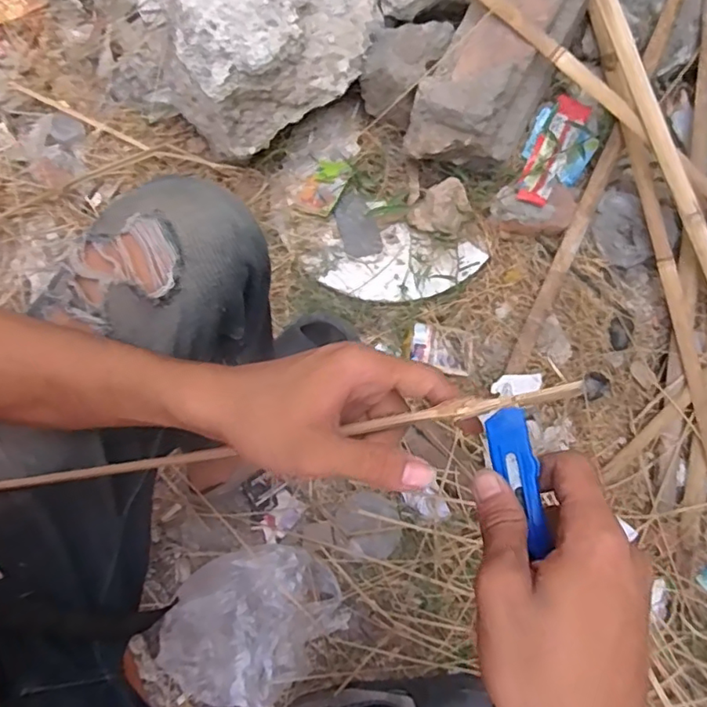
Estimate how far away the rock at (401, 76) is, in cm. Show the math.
Endpoints: (446, 21), (369, 115)
Actual span ≈ 18.8 cm
Span in pixels = sqrt((446 - 369)^2 + (115 - 21)^2) = 122 px
Focal length ≈ 570 px
Distance = focal length * actual span / span in pixels = 570 * 18.8 / 122 = 87.8 cm
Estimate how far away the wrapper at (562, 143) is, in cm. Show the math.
Endpoints: (579, 100), (538, 207)
Actual span ≈ 18.3 cm
Span in pixels = sqrt((579 - 538)^2 + (207 - 100)^2) = 115 px
Distance = focal length * actual span / span in pixels = 570 * 18.3 / 115 = 90.7 cm
